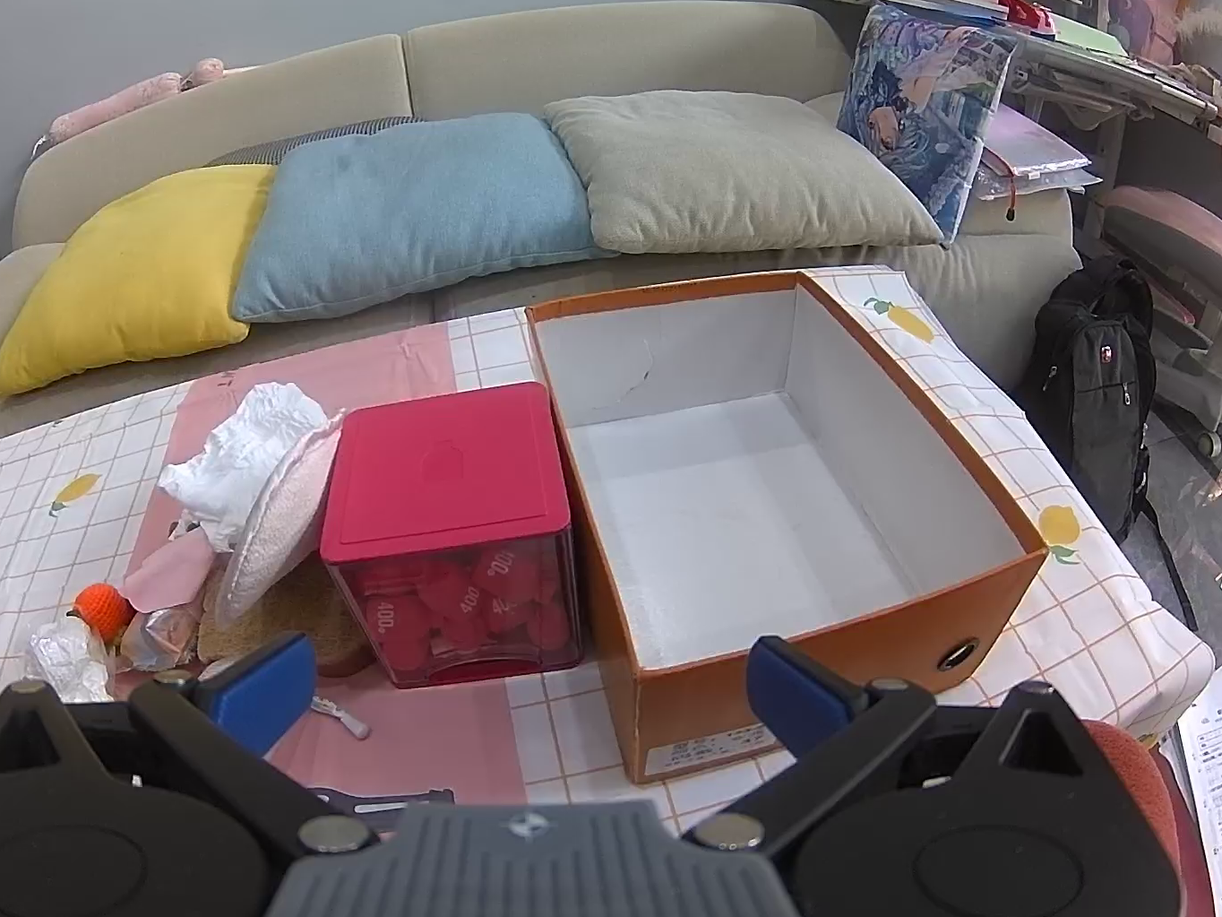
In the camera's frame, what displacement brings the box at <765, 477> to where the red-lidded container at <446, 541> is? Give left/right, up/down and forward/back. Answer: left 206 mm, down 30 mm, back 165 mm
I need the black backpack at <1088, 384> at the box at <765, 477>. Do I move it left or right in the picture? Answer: left
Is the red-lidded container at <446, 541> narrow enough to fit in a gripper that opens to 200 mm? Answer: yes
